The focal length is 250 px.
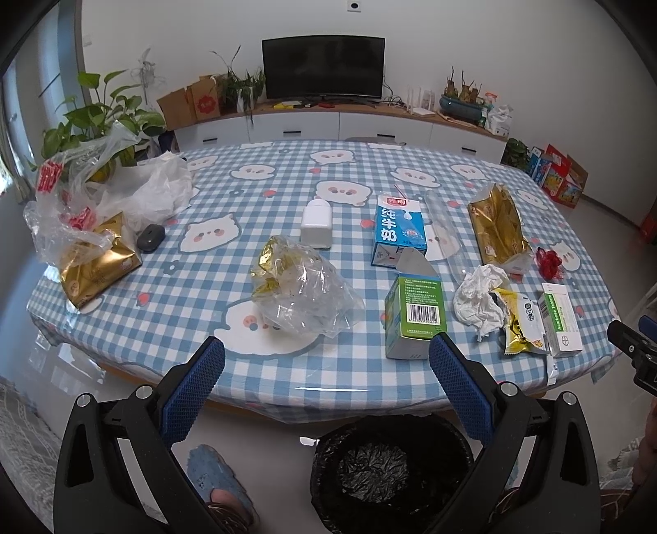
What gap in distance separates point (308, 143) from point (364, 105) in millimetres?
1038

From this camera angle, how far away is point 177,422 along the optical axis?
0.06 metres

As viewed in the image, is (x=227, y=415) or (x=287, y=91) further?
(x=287, y=91)

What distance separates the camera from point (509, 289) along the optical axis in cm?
29.5

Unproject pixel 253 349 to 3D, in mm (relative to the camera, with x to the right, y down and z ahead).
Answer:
(-77, 84, 249)

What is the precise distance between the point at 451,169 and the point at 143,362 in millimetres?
699

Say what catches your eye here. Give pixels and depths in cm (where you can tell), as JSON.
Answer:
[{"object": "white bottle", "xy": [316, 222], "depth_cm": 31.8}, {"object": "potted plant", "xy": [99, 119]}, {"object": "dark mouse", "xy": [150, 238], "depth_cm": 33.7}, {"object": "green carton", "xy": [415, 316], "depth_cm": 21.8}, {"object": "crumpled clear bag", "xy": [304, 294]}, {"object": "blue milk carton", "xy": [398, 230], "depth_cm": 30.6}]

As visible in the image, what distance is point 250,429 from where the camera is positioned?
55.6 cm

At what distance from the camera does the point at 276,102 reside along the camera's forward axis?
4.483 ft

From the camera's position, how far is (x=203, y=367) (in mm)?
85

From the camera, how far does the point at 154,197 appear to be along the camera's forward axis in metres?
0.36

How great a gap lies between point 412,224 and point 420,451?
0.50m

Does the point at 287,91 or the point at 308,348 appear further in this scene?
the point at 287,91

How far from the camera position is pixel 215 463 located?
0.45 meters

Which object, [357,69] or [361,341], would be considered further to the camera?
[357,69]

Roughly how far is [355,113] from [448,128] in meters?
0.58

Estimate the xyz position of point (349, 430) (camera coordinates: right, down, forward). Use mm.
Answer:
(39, 266, 357)

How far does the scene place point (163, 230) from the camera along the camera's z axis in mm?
361
